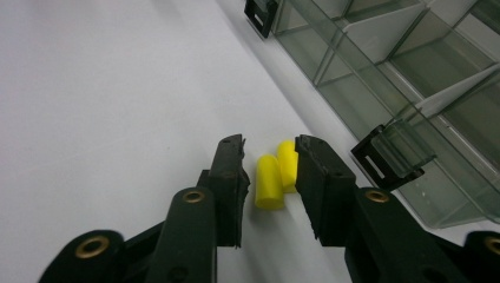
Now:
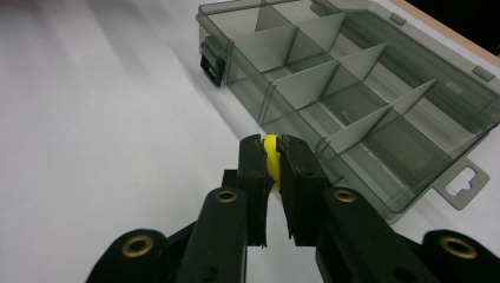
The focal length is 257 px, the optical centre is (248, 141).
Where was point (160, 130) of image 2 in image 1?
[197, 85]
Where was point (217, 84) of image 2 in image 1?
[264, 34]
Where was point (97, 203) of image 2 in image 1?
[124, 166]
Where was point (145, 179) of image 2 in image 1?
[179, 142]
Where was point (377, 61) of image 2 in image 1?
[469, 11]
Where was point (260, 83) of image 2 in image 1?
[324, 30]
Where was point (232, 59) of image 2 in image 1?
[288, 1]
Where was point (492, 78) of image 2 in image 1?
out of view
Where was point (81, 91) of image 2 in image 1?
[109, 36]
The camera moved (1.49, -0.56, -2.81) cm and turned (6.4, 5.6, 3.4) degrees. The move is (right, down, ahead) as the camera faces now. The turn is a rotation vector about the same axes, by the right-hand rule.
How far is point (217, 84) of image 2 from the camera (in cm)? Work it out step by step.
In image 1: (264, 34)
Lens distortion: small
Without the rotation = (264, 34) rotated by (-6.4, -5.6, -3.4) degrees = (233, 66)
Parallax in y = 66 − 84 = -18 px
Pixels from centre = 66 − 141 = -75 px
Depth = (focal length × move down − pixels from centre × move ahead) ÷ parallax = (257 × (-0.56) − (-75) × (-2.81)) ÷ (-18) = (-143.92 − 210.75) ÷ (-18) = -354.67 ÷ (-18) = 19.7 cm
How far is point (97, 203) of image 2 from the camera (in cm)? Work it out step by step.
In image 1: (124, 166)
Lens distortion: small
Without the rotation = (124, 166) rotated by (-6.4, -5.6, -3.4) degrees = (91, 206)
Parallax in x = 91 − 97 = -6 px, too small to triangulate
Depth by eye ≈ 13.9 cm
